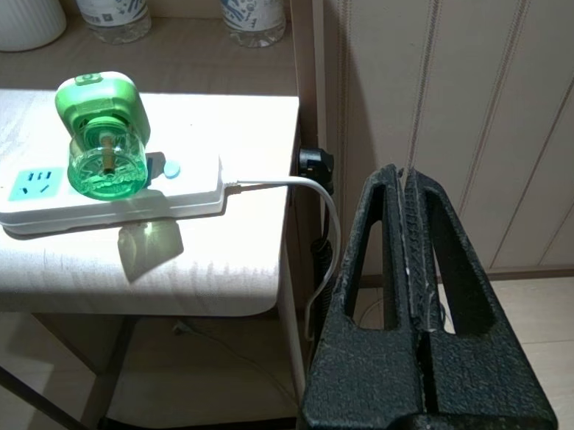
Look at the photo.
Which of the spot at pixel x=568, y=329 and the spot at pixel x=84, y=257 is the camera farther from?

the spot at pixel x=568, y=329

Where in the image can you see the white power strip?

x=188, y=193

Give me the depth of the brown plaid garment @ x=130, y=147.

not in the image

hey which is further back, the spot at pixel x=277, y=174 or the spot at pixel x=268, y=353

the spot at pixel x=268, y=353

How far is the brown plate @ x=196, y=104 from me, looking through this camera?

no brown plate in this image

